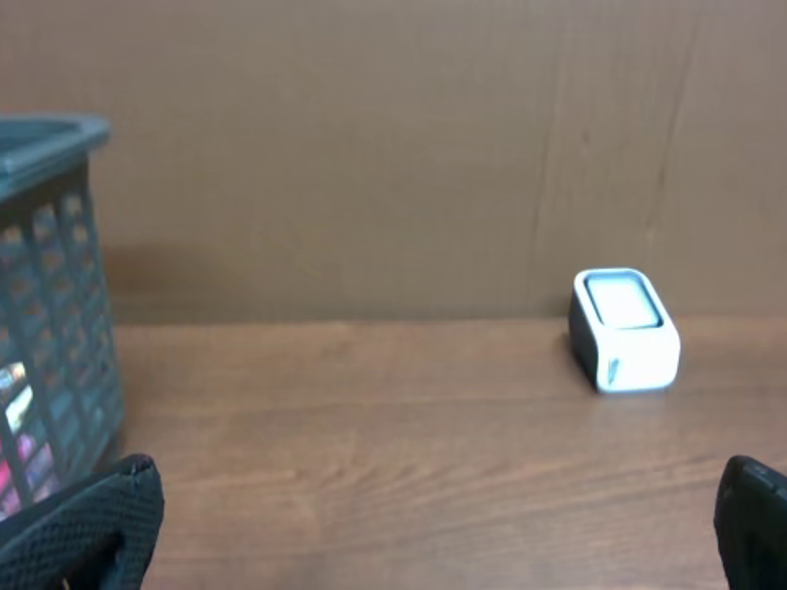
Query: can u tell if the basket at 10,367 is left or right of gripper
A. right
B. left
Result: B. left
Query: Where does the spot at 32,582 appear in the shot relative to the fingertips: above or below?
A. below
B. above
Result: A. below
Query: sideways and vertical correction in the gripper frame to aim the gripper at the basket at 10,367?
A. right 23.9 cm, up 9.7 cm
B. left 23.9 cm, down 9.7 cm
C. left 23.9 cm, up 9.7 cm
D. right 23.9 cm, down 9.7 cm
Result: B. left 23.9 cm, down 9.7 cm
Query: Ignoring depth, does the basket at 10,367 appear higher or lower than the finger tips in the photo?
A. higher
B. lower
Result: A. higher
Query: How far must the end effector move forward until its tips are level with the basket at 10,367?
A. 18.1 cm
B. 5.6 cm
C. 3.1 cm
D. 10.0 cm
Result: A. 18.1 cm
